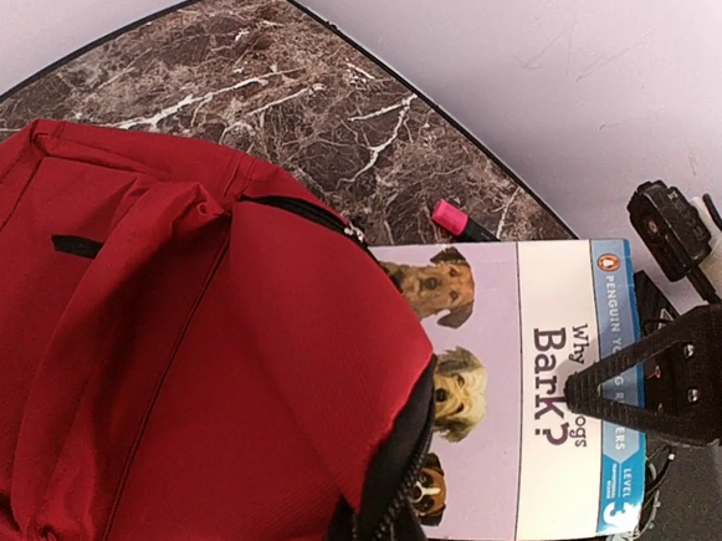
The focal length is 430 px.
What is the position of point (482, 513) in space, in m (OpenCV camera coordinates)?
(0.055, 0.110, 0.167)

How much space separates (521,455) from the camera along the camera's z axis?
0.570 ft

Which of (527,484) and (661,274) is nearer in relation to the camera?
(527,484)

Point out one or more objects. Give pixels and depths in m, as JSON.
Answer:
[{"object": "pink cap", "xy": [449, 218], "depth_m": 0.418}]

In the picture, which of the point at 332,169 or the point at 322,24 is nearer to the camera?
the point at 332,169

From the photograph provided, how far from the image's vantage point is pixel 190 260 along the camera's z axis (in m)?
0.245

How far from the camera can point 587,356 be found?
18.3cm

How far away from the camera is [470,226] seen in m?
0.421

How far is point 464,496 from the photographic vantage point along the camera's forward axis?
0.173 meters

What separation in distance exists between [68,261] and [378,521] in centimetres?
27.9

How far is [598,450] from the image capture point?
0.164 metres

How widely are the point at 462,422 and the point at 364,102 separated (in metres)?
0.388

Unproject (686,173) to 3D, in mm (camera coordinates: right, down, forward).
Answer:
(405, -122, 414)

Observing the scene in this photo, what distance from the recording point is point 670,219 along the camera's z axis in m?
0.180

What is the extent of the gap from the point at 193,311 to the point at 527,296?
0.182 metres

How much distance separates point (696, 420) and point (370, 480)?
0.158 m

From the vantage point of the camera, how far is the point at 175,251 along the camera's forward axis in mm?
243

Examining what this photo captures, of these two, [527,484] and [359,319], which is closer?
[359,319]
